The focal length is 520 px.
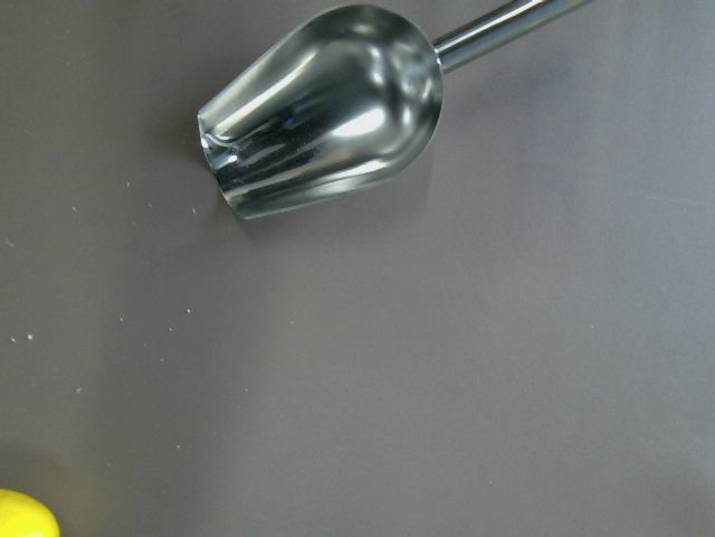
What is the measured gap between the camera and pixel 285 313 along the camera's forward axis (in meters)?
0.32

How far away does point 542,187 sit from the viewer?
31.6 centimetres

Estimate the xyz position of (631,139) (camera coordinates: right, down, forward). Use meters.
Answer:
(0.166, -0.077, 0.313)

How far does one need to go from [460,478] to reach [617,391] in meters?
0.11

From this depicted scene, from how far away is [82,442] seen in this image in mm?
328

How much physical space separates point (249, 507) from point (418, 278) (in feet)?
0.59

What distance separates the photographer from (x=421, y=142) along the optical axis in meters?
0.28

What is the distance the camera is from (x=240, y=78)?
11.44 inches

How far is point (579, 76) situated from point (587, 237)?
0.320 feet

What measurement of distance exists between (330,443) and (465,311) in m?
0.12

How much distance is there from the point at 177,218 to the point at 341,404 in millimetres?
155

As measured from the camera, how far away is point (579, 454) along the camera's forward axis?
12.65 inches

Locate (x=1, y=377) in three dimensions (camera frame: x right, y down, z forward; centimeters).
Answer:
(-22.7, 7.0, 32.7)

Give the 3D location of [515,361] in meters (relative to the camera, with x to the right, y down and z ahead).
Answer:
(0.097, 0.059, 0.320)

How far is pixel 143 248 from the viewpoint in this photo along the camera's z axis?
32.2 centimetres

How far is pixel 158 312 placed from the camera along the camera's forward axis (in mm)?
324

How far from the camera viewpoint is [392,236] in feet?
1.05

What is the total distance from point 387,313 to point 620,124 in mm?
182
